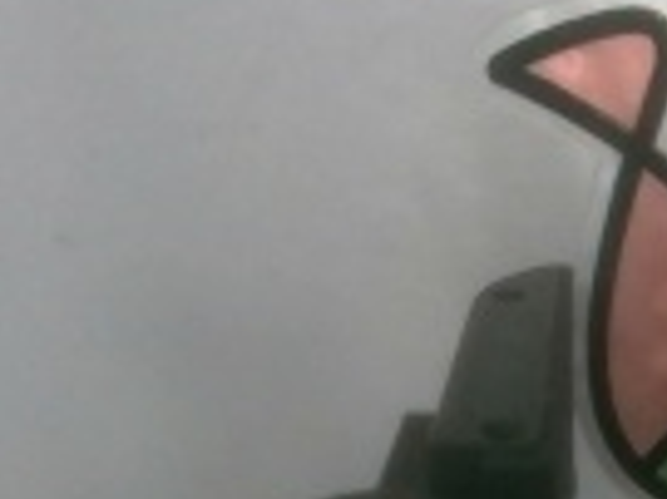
distance from camera to point <595, 363> (mm)? Roughly is fine.
Answer:
Its depth is about 103 millimetres.
Along the viewing direction, how far away is point <190, 61> (mm)? Roughly is fine.
Answer:
Somewhere near 148 millimetres.
Report the depth value at point <135, 135>. Answer in mm. Roughly is fine.
Answer:
About 150 millimetres.
